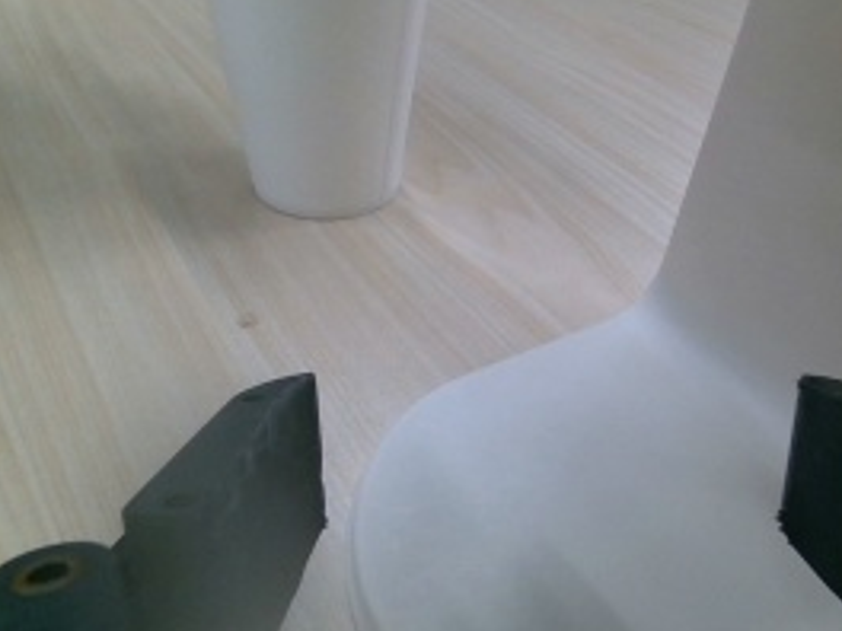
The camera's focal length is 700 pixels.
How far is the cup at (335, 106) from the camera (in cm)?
22.8
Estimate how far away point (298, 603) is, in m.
0.145
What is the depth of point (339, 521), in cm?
16.0
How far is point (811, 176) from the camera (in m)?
0.156
